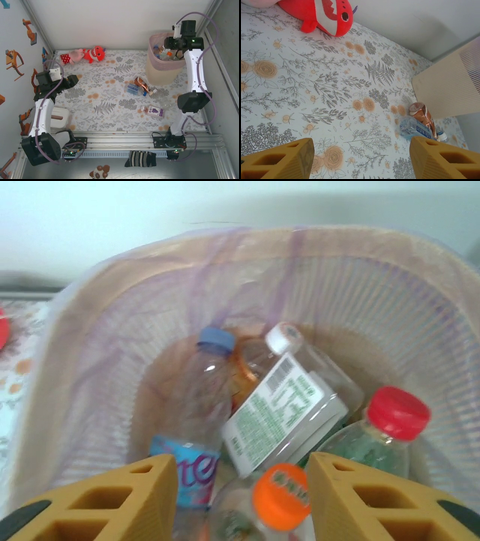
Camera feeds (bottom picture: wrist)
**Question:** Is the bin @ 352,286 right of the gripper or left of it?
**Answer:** right

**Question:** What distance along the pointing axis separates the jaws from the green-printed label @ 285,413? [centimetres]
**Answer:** 10.6 centimetres

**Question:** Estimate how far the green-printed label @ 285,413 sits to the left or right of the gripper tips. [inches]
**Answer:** right 1.2 inches

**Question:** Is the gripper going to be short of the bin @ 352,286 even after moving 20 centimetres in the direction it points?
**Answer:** no

